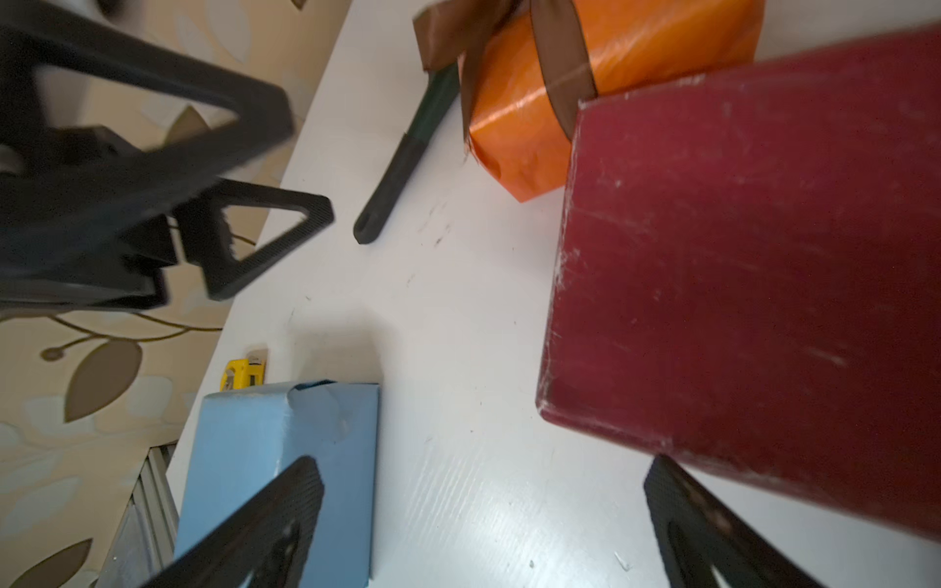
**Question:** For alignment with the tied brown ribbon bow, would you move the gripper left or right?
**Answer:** left

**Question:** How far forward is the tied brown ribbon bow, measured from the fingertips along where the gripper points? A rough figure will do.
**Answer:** about 140 mm

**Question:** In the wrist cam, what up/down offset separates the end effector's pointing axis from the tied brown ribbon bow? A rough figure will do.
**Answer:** up by 123 mm

